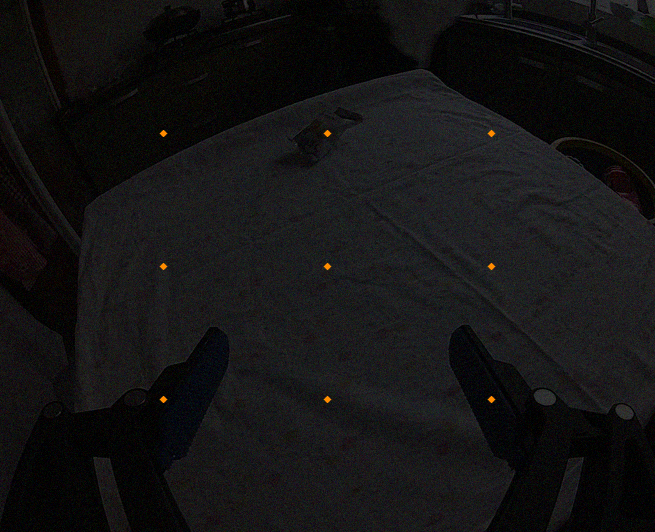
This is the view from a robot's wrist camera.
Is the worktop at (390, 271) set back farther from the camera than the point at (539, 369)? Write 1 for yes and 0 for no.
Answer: 1
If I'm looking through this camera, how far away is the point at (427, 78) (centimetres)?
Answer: about 47 cm
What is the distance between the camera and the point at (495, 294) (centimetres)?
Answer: about 21 cm
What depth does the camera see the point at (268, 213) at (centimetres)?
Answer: about 31 cm
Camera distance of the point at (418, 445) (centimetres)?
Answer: about 15 cm
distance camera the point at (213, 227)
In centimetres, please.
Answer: about 30 cm
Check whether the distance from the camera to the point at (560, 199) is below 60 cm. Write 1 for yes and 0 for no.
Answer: 1
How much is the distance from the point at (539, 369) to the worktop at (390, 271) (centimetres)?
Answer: about 13 cm
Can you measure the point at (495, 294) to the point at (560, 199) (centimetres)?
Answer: about 16 cm
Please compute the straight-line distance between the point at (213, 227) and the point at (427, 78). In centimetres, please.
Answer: about 44 cm
